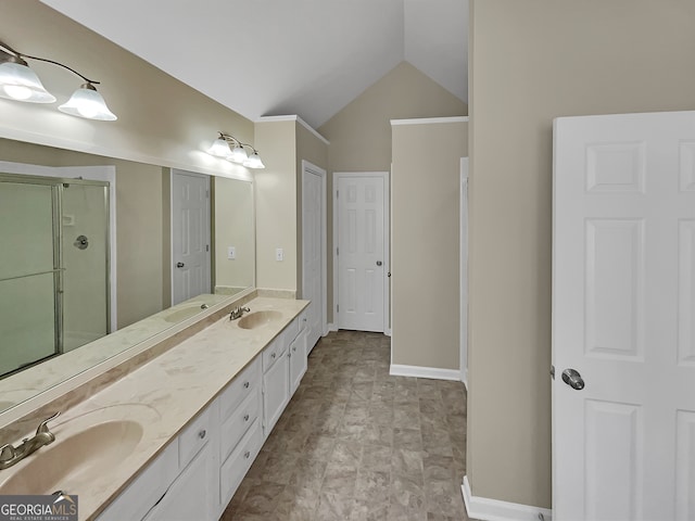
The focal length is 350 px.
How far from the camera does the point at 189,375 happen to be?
167cm

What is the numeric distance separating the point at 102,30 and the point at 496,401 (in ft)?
8.16

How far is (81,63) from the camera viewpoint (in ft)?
4.85

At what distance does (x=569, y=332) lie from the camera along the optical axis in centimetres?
142

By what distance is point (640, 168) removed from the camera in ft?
4.37

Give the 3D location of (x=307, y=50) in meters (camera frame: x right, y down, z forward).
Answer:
(-0.32, -1.70, 2.81)

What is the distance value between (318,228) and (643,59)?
3.21m

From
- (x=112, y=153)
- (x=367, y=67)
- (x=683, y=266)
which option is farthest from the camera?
(x=367, y=67)

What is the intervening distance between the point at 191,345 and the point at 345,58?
114 inches

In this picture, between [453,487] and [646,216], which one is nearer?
[646,216]

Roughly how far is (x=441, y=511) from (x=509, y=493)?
351mm

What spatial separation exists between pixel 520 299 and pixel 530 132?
0.76 meters

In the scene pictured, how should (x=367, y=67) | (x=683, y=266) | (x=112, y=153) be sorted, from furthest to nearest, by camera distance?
(x=367, y=67) > (x=112, y=153) > (x=683, y=266)

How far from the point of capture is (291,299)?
10.6 feet

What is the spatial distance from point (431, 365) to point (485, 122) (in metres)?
2.36

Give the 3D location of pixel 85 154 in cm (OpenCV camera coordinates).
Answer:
(-112, -45, 149)

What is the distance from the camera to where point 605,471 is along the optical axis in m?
1.41

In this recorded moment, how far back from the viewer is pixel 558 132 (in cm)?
140

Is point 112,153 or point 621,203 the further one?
point 112,153

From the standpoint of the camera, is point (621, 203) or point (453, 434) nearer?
point (621, 203)

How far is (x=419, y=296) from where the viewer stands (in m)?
3.29

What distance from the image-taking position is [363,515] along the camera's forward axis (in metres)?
1.73

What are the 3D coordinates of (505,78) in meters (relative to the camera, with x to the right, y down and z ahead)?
(0.72, -0.83, 1.58)
